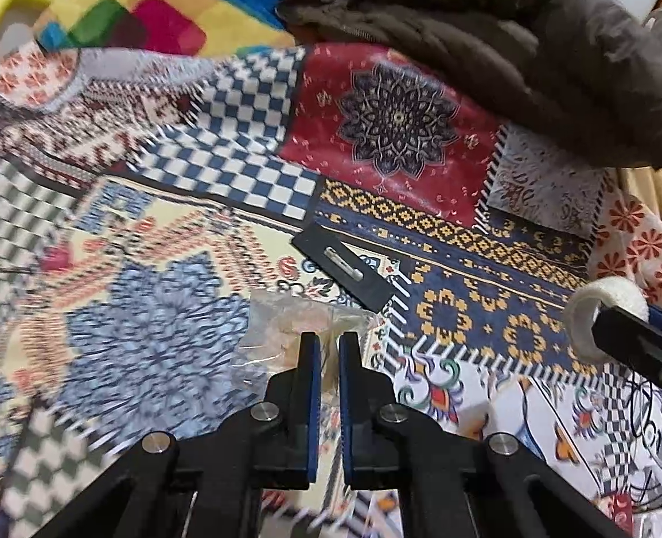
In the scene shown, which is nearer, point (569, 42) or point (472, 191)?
point (569, 42)

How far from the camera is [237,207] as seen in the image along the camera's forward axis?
24.1 cm

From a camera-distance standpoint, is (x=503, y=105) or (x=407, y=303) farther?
(x=503, y=105)

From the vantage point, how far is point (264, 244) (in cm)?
23.0

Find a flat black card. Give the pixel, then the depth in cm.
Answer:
(345, 275), 22.6 cm

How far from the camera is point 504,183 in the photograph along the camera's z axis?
31.6cm

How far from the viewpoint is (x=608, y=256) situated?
0.306 meters

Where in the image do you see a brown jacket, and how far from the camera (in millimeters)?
[502, 41], 253 millimeters

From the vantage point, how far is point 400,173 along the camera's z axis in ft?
1.080

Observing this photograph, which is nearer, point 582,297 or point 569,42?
point 582,297

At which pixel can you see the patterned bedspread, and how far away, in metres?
(159, 240), 0.217 metres

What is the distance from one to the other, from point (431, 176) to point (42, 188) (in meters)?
0.360

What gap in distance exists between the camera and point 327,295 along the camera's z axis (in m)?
0.219

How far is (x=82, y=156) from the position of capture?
0.238 meters

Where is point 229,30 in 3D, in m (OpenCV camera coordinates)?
(-0.135, -0.313, 0.373)

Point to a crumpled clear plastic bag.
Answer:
(273, 338)

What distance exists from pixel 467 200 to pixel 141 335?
0.307 meters

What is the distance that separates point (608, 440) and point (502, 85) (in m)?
0.332

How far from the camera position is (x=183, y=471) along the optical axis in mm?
62

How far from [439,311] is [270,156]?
19.7cm

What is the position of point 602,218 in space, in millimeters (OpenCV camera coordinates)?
(313, -55, 314)
